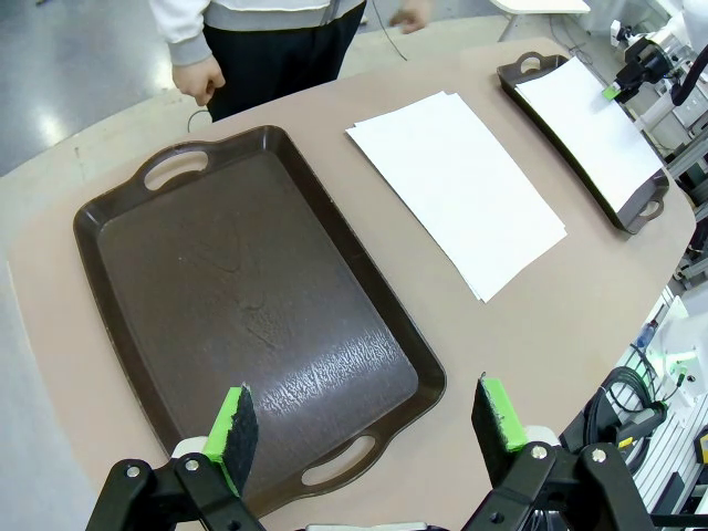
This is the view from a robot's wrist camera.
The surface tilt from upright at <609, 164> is 89 degrees.
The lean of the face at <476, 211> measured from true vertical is 90 degrees.
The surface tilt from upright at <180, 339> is 89 degrees.
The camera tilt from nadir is 25 degrees.
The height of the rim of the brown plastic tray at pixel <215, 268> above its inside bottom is 2.1 cm.
